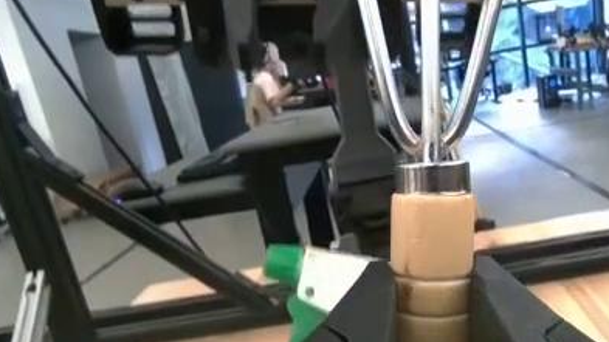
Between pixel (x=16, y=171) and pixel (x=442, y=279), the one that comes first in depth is pixel (x=442, y=279).
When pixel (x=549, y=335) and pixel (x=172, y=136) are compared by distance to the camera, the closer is pixel (x=549, y=335).
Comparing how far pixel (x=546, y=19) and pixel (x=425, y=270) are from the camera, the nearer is pixel (x=425, y=270).
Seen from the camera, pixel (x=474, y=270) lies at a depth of 9.3 cm.
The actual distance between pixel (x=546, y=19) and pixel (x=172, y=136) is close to 400.6 cm.
